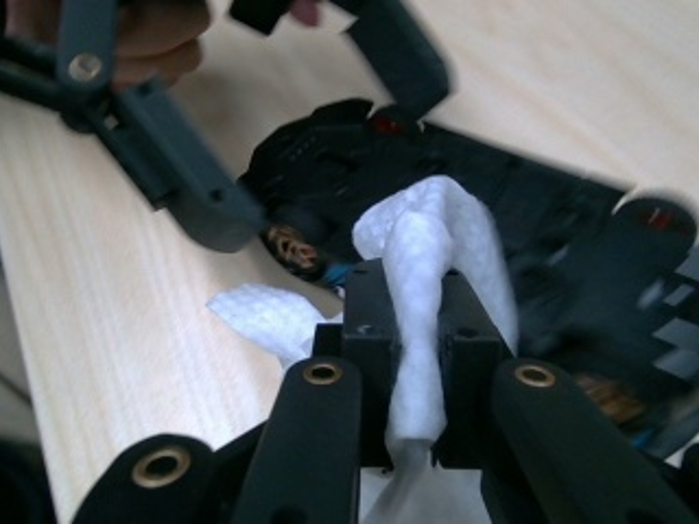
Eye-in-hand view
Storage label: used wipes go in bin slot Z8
How far back from the lens is point [36, 92]? Round it.
Answer: 12 centimeters.
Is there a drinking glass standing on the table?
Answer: No, there isn't one.
How much distance separates the camera from the white wipe at pixel [427, 284]? Round it.
Answer: 8 centimeters.
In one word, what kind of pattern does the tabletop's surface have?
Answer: Woodgrain
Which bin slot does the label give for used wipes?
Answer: Slot Z8
From where this photo was taken, how far away is point [73, 492]? Round it.
Answer: 14 centimeters.
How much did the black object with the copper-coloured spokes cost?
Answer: I can't tell its price from a photo.
